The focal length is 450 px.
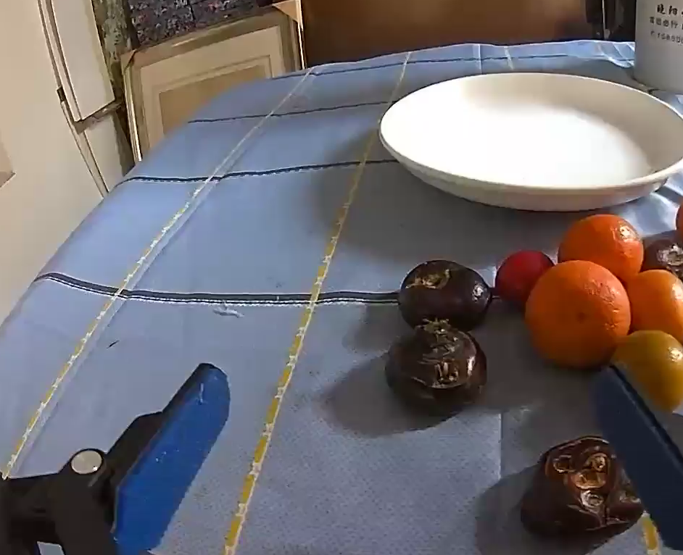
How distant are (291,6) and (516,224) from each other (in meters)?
1.133

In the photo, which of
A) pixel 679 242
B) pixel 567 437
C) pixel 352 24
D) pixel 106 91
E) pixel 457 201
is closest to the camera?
pixel 567 437

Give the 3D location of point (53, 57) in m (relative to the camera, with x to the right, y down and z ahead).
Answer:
(-0.920, -0.634, 1.038)

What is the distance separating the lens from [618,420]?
3.39 inches

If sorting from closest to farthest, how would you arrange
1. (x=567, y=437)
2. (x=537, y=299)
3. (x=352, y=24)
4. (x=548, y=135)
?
(x=567, y=437)
(x=537, y=299)
(x=548, y=135)
(x=352, y=24)

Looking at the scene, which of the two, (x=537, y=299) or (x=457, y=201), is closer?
(x=537, y=299)

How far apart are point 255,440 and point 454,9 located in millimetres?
1233

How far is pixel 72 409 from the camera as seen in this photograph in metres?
0.224

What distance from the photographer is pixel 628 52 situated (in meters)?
0.525

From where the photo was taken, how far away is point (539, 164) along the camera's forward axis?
1.010 feet

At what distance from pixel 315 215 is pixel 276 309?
97mm

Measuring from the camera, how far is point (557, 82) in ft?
1.267

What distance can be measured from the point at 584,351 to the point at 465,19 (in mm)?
1195

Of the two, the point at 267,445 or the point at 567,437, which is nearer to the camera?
the point at 567,437

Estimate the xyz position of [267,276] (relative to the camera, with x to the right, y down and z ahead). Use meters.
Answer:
(-0.047, 0.000, 0.284)

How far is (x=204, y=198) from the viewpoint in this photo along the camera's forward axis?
390 millimetres

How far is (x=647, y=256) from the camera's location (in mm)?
194

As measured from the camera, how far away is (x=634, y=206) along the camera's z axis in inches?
9.93

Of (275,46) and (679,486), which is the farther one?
(275,46)

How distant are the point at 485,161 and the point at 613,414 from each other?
0.273 meters

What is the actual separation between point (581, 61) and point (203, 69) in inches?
43.44

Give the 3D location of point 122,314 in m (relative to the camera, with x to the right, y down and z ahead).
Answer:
(-0.153, 0.027, 0.284)

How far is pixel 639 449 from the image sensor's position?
2.94 inches
